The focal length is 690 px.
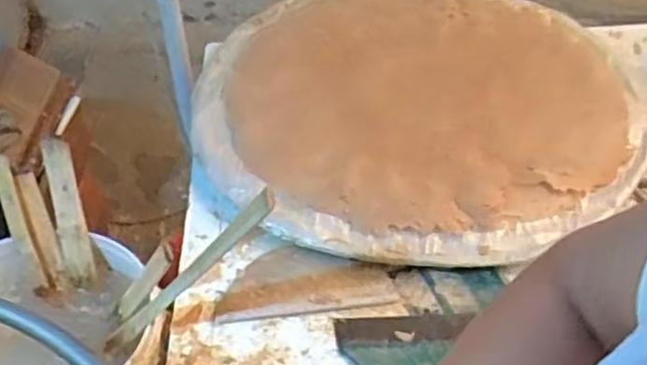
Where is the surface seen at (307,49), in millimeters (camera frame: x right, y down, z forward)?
(-27, -224, 1168)

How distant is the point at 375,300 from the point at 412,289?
48 mm

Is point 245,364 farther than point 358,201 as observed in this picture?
No

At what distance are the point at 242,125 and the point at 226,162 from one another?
8.9 cm

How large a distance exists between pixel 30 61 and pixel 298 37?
0.607 m

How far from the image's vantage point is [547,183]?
2.909 feet

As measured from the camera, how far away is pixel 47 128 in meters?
1.438

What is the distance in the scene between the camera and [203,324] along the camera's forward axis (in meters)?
0.808

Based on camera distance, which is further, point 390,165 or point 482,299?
point 390,165

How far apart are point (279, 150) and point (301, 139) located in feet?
0.151

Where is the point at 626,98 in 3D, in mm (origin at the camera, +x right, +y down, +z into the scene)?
(456, -125, 1023)

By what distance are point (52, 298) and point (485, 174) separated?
583mm

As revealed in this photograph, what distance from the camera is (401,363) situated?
0.751 m

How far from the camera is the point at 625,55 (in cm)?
120.9

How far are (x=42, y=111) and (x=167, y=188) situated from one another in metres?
0.551

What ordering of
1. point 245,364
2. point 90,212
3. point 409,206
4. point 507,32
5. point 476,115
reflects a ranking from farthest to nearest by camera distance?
point 90,212, point 507,32, point 476,115, point 409,206, point 245,364

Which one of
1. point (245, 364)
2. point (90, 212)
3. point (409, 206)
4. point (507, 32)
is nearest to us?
point (245, 364)

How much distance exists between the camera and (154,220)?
187.5cm

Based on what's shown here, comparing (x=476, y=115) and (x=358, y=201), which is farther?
(x=476, y=115)

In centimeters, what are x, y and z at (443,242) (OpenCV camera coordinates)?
(14.8, 7.4, 84.1)

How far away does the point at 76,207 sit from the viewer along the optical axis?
876 mm

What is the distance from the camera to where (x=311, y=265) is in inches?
33.48

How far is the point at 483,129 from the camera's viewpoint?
1.000 m
